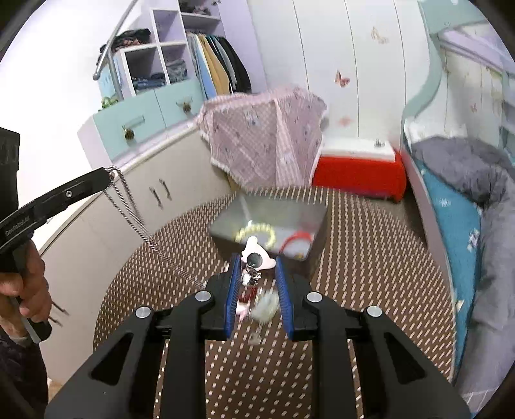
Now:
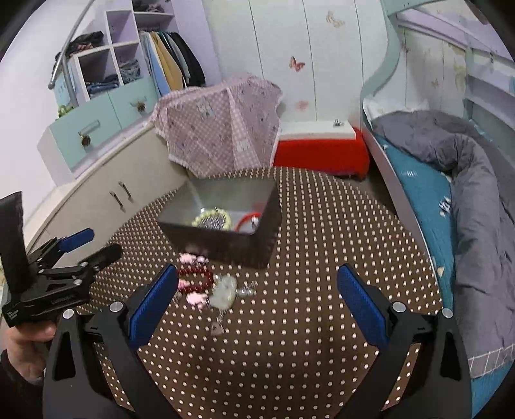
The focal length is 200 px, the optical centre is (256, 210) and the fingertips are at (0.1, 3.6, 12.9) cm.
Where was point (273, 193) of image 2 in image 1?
[324, 219]
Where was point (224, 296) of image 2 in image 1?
[265, 309]
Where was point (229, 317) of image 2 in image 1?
[268, 330]
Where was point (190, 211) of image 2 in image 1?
[238, 224]
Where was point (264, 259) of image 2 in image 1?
[307, 280]
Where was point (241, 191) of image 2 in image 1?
[288, 209]
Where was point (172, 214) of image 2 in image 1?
[222, 226]
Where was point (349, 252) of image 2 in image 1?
[381, 278]
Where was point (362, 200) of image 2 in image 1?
[399, 231]
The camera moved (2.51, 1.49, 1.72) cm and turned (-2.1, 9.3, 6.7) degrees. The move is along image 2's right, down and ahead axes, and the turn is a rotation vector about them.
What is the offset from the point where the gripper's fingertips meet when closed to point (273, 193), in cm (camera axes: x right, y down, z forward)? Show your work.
In image 1: (324, 219)
Lens distortion: too large to triangulate
Depth ≈ 23.8 cm
Right of the camera = (x − centre x) × depth ÷ focal length = (273 − 256) × 23.8 ÷ 200 = 2.0 cm
Down from the camera = (y − centre y) × depth ÷ focal length = (193 − 210) × 23.8 ÷ 200 = -2.0 cm
From the fingertips = (right, down, depth) − fingertips = (2.0, -2.0, 23.8) − (0.1, 3.6, 12.9) = (1.9, -5.6, 10.9) cm
Would closing now pinch that exact spot? no
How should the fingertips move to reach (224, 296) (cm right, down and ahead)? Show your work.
In image 1: (265, 309)
Lens distortion: too large to triangulate
Depth ≈ 20.4 cm
Right of the camera ≈ -3.6 cm
Down from the camera ≈ 9.5 cm
From the fingertips = (right, down, depth) − fingertips = (-3.6, 9.5, 20.4) − (0.1, 3.6, 12.9) = (-3.7, 5.9, 7.5) cm
Would closing now pinch that exact spot? no
